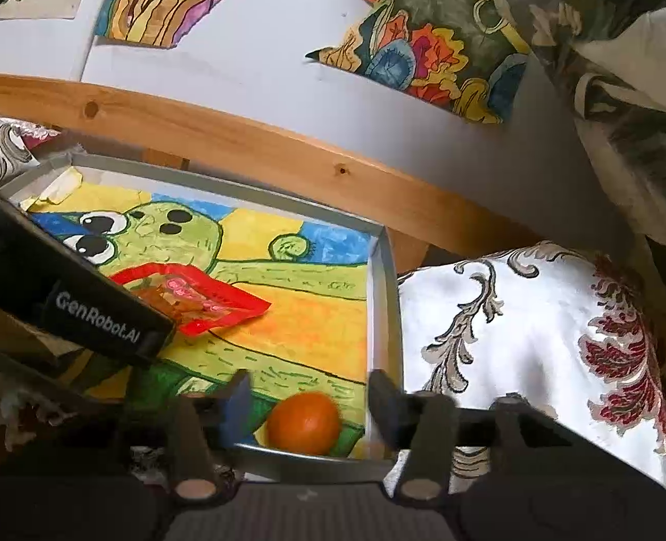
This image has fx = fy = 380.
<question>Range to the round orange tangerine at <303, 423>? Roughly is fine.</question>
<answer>16 centimeters</answer>
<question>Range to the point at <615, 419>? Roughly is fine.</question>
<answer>15 centimeters</answer>
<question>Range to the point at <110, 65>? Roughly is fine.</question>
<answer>38 centimeters</answer>
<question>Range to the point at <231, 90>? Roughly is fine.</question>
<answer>39 centimeters</answer>
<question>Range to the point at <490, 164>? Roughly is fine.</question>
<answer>41 centimeters</answer>
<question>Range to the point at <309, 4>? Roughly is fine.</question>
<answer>36 centimeters</answer>
